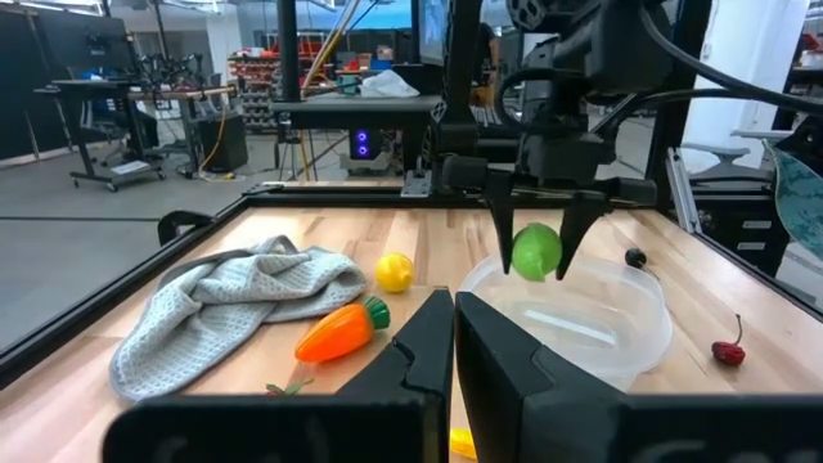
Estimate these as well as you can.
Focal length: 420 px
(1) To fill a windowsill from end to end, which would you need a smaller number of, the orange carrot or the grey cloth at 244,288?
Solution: The grey cloth
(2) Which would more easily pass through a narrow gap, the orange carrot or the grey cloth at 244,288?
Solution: The orange carrot
